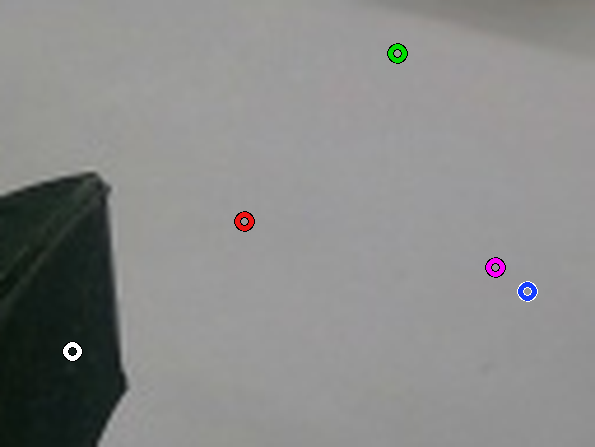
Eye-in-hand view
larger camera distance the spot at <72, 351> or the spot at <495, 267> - The spot at <495, 267>.
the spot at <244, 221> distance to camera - 22.0 centimeters.
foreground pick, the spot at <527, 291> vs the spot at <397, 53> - The spot at <527, 291>.
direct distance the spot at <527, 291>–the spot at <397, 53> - 9.3 centimeters.
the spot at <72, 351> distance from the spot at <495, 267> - 11.8 centimeters.
